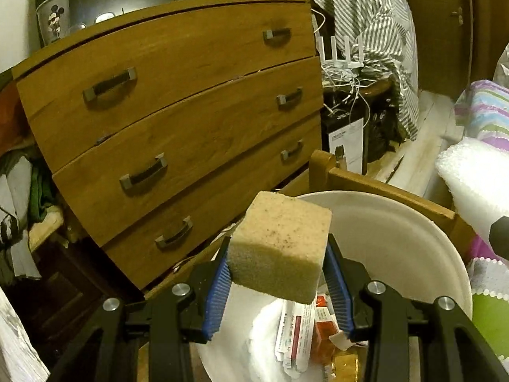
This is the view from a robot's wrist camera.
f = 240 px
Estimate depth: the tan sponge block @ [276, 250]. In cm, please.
9.4 cm

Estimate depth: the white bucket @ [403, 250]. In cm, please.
25.3 cm

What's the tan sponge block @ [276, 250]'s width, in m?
0.039 m

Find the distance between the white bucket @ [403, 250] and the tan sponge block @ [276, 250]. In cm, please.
22.3 cm

